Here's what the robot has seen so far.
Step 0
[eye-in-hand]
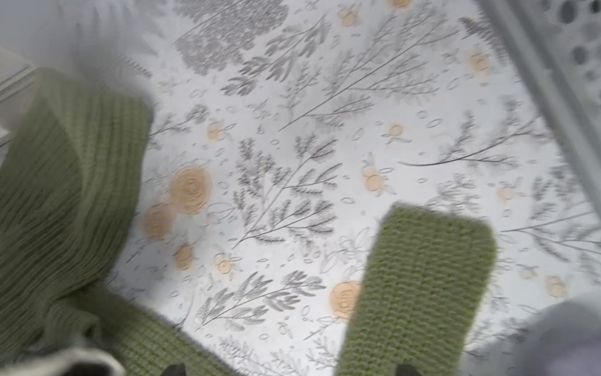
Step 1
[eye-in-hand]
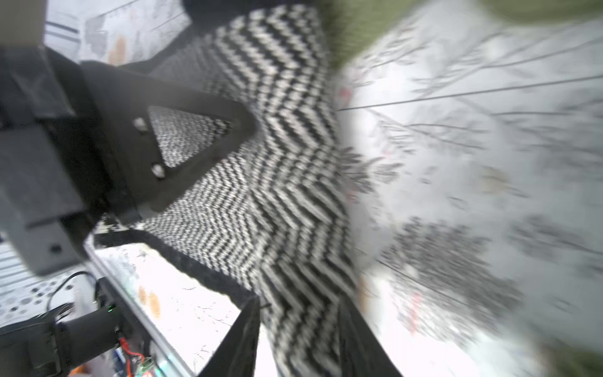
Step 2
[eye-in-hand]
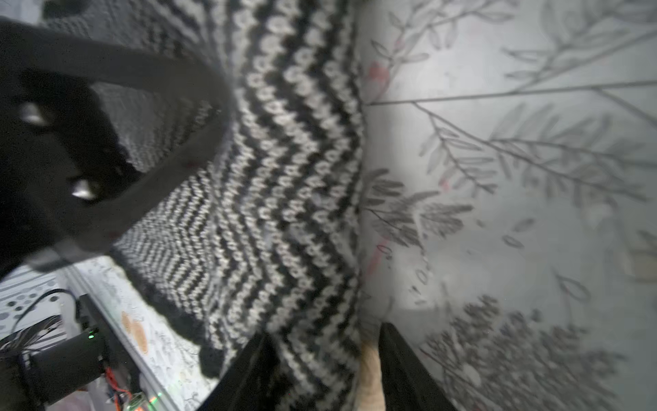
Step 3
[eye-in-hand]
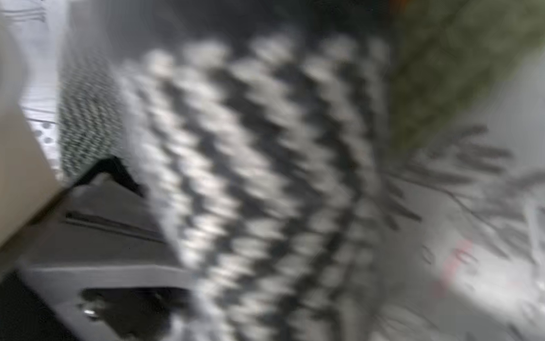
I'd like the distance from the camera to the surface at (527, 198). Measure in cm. ~7 cm.
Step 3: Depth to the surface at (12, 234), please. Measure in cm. ~13 cm.
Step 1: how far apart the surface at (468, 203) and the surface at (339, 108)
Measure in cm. ~9 cm.
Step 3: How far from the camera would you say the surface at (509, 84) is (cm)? ~8 cm.
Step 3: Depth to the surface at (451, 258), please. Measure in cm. ~9 cm.
